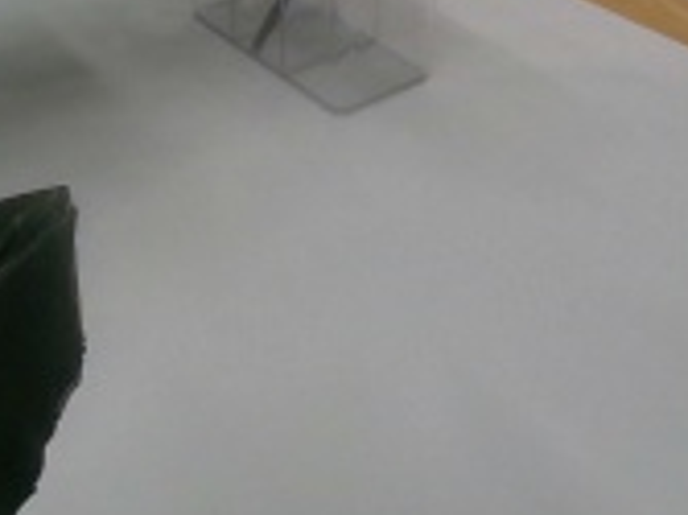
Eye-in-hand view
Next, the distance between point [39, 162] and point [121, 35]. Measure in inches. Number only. 4.3
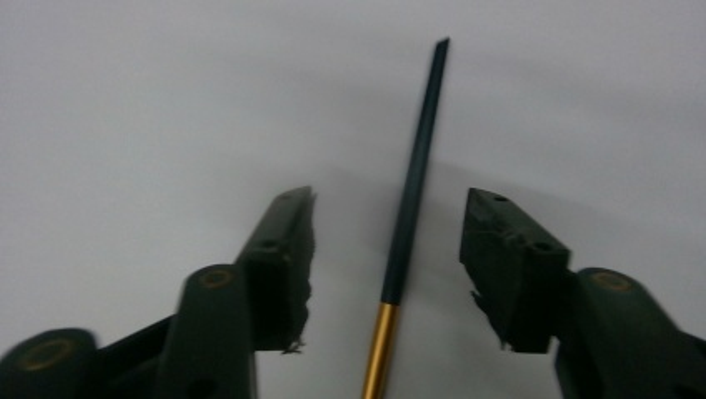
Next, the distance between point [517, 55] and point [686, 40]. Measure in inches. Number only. 2.5
